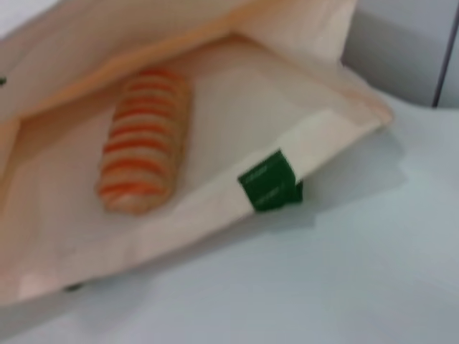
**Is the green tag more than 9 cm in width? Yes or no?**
no

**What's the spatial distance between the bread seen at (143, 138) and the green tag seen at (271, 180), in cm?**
10.8

